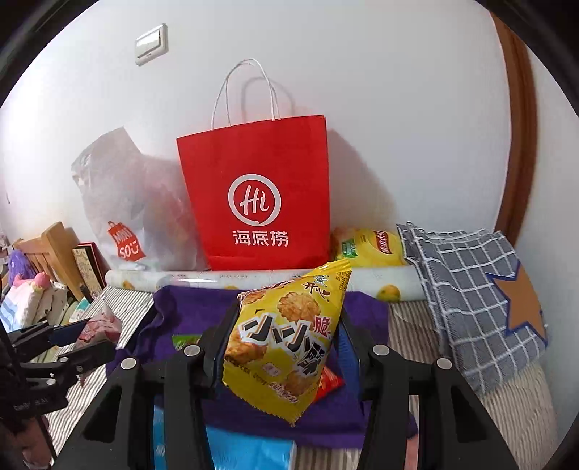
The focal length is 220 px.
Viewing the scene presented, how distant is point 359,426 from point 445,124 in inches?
19.47

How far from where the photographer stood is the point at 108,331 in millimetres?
124

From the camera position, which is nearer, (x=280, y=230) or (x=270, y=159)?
(x=270, y=159)

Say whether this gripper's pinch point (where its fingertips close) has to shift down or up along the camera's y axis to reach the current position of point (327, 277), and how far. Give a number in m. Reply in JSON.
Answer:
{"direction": "up", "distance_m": 0.022}

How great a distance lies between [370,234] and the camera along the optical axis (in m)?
0.414

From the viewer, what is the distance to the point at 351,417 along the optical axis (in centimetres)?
17.6

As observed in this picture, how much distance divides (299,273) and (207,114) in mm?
339

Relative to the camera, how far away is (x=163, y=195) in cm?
36.6

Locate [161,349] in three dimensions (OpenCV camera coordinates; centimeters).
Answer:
(-18.5, 14.7, 27.2)

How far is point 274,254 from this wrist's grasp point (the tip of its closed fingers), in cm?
24.3

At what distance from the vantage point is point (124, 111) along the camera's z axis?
0.336 m

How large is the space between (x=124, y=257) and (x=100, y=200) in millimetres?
136

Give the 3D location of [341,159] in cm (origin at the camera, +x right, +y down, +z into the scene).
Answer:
(10.1, -16.7, 37.7)

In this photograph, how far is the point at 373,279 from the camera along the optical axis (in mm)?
320

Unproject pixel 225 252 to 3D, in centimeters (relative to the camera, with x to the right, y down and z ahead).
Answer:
(-10.9, 0.4, 39.2)

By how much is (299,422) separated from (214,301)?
224mm

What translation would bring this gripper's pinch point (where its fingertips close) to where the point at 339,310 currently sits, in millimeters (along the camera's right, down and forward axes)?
(25, -7, -24)

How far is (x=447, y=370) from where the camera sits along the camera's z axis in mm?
57

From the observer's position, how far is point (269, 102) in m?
0.329

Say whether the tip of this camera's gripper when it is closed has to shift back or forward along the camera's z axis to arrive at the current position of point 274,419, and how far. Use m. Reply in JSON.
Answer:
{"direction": "forward", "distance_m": 0.061}

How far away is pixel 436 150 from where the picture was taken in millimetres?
328

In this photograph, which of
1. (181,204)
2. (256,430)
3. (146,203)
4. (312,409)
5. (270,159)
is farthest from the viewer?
(181,204)

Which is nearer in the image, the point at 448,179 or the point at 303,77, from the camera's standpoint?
the point at 303,77

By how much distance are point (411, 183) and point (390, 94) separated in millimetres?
180

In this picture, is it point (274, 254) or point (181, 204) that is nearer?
point (274, 254)

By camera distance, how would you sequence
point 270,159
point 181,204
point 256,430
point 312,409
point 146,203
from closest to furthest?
point 256,430, point 312,409, point 270,159, point 146,203, point 181,204

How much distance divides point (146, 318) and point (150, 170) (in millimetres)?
268
